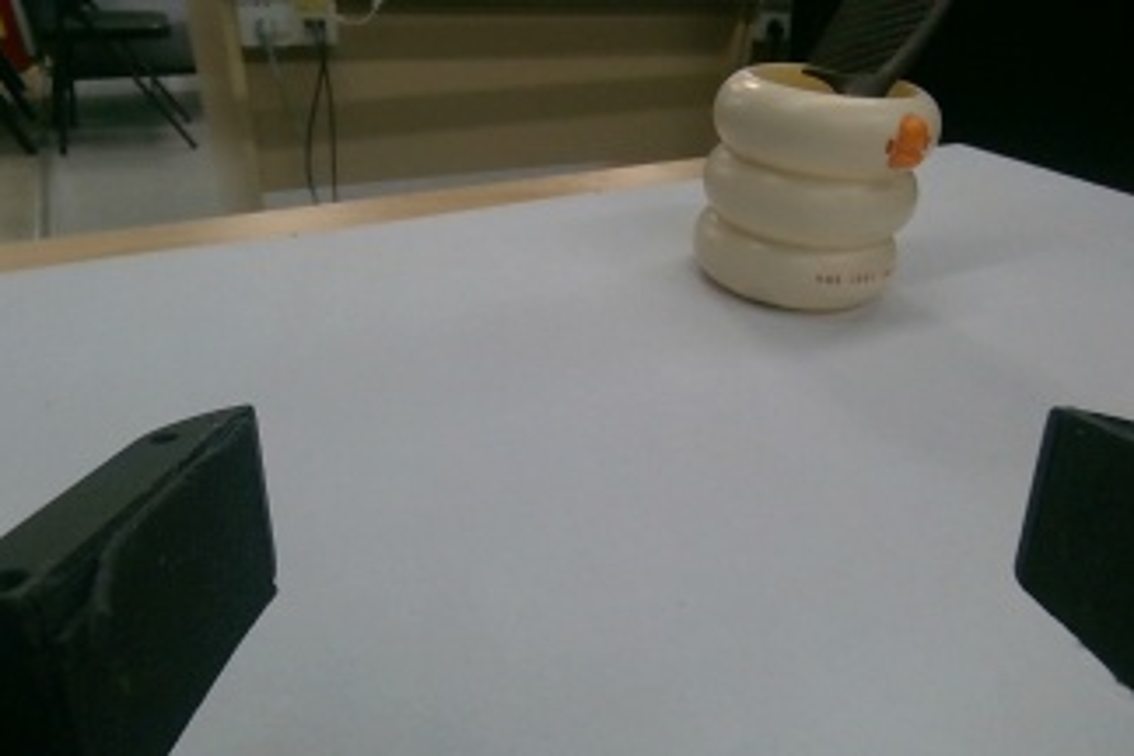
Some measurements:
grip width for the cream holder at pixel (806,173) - 3.9 in.
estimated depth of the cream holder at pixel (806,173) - 13.2 in.
